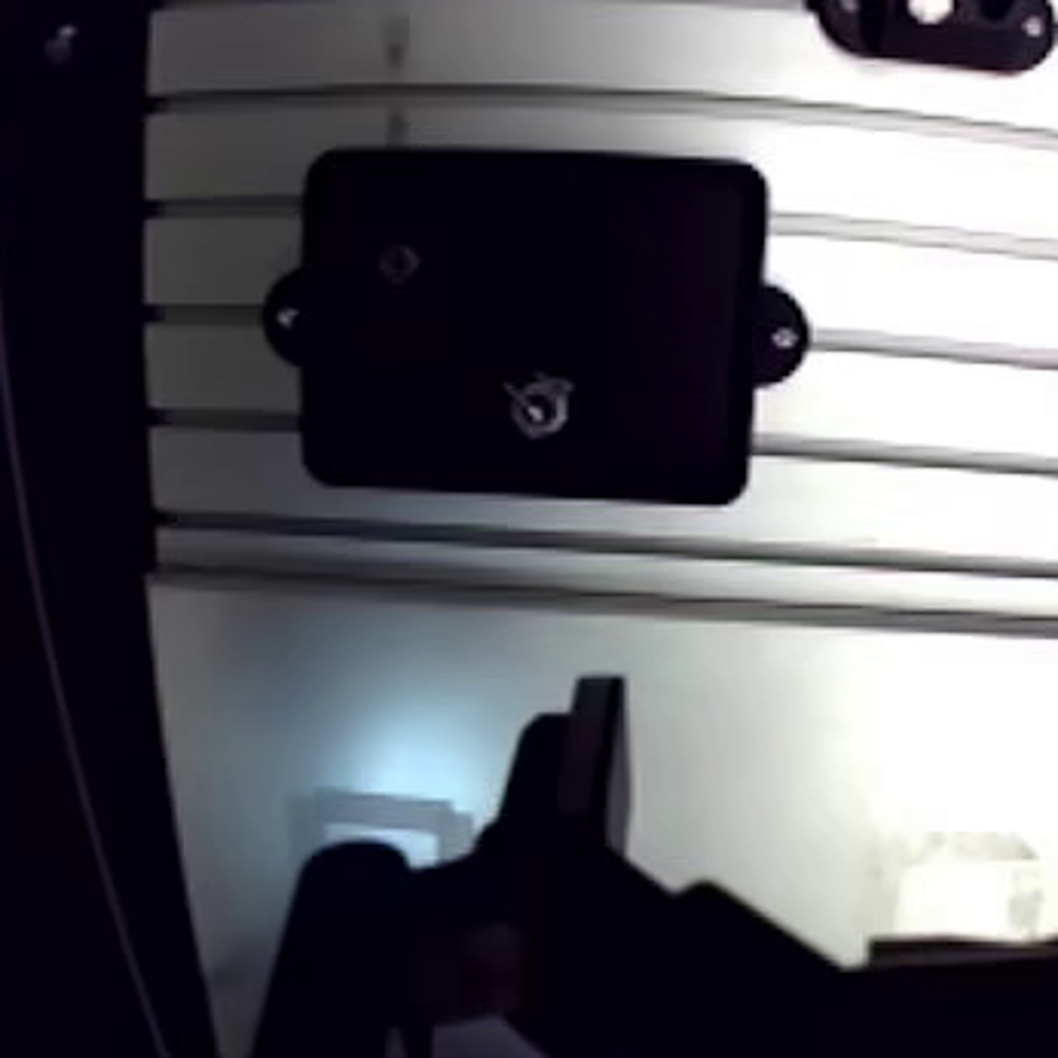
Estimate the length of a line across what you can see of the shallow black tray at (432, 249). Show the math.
Real span ≈ 15.1 cm
Opposite edges: (525, 493), (543, 151)
Span in the image = √((543 − 525)² + (493 − 151)²) = 342 px
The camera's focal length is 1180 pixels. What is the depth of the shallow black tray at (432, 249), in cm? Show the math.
Distance = focal length × real span ÷ span in the image = 1180 × 15.1 ÷ 342 = 52.1 cm
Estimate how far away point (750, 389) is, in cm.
51.0
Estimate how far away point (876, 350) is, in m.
0.518
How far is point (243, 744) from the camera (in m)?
0.552
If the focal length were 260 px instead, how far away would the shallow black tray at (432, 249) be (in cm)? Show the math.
Distance = focal length × real span ÷ span in the image = 260 × 15.1 ÷ 342 = 11.5 cm
